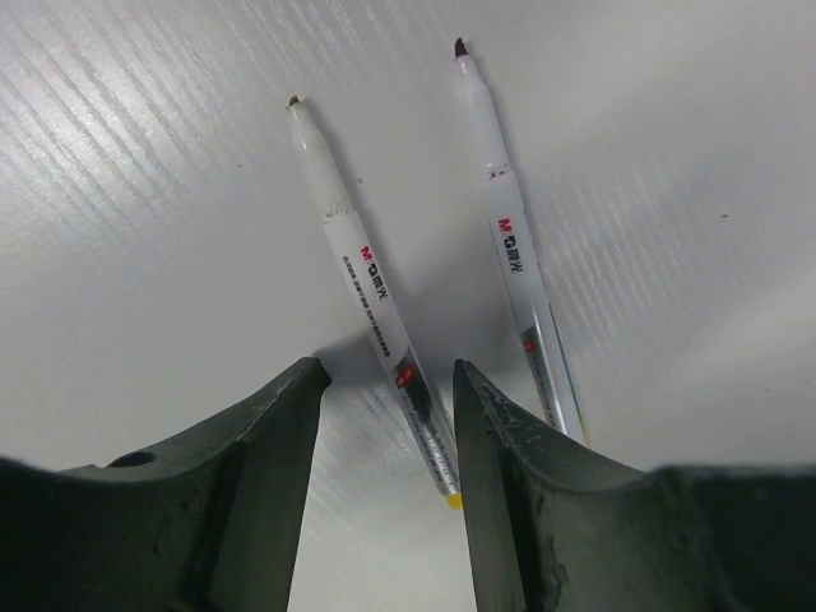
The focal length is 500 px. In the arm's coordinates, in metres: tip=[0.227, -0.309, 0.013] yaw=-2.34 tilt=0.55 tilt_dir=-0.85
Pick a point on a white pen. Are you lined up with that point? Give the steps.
White pen: at (429, 421)
Where the gripper would land: (410, 372)
Offset right in the image ≈ 0.006 m
Offset up in the image ≈ -0.016 m
Image right, in the arm's axes = (cos(yaw), sin(yaw)) = (cos(-2.34), sin(-2.34)) = (-0.696, -0.718)
Image up, in the arm's axes = (-sin(yaw), cos(yaw)) = (0.718, -0.696)
Move = offset right × image right + offset up × image up = 0.006 × (-0.696, -0.718) + (-0.016) × (0.718, -0.696) = (-0.016, 0.007) m
Goal = tip + move = (0.227, -0.309) + (-0.016, 0.007) = (0.211, -0.302) m
Length of the move = √((-0.016)² + 0.007²) = 0.017 m
Lined up (within 0.02 m)? 0.017 < 0.02, so yes
